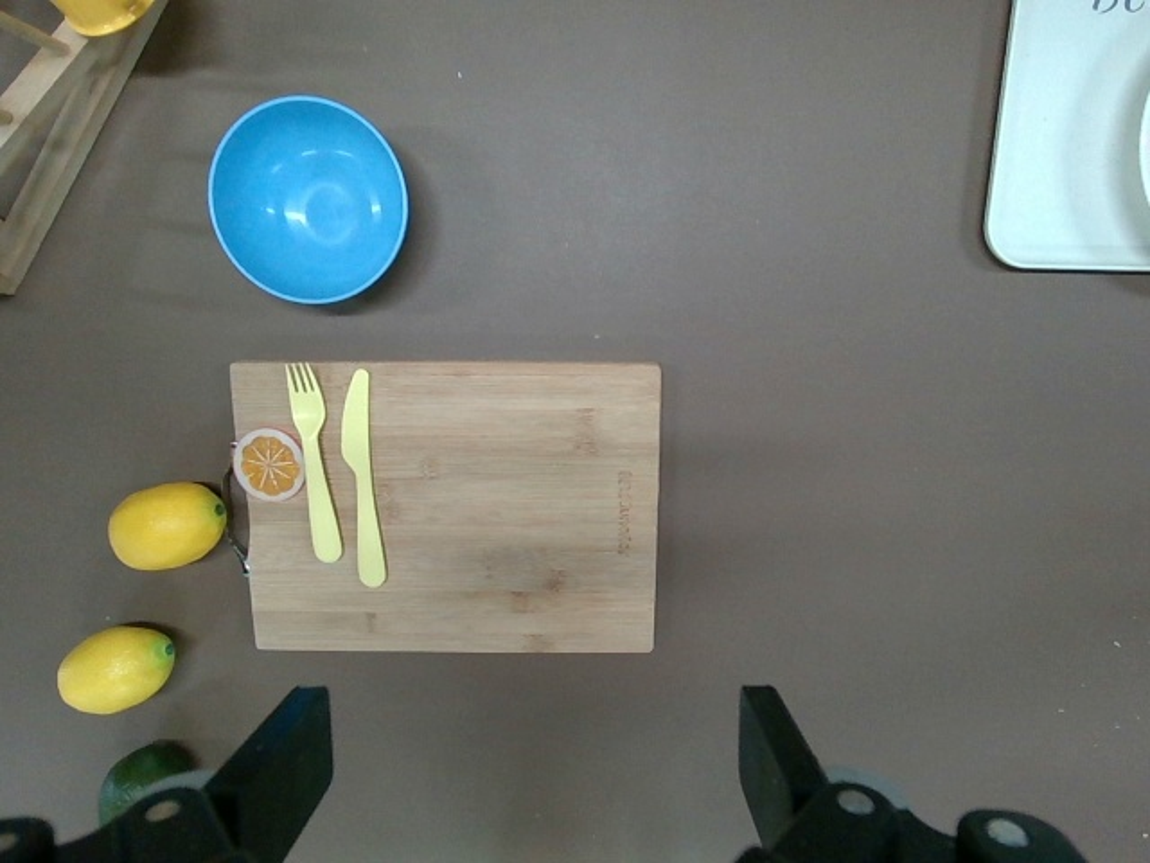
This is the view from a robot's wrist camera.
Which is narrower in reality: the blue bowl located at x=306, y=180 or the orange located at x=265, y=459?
the orange
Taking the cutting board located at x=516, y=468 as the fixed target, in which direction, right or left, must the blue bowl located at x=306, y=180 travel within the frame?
right
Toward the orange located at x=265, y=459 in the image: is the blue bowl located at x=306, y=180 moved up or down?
down
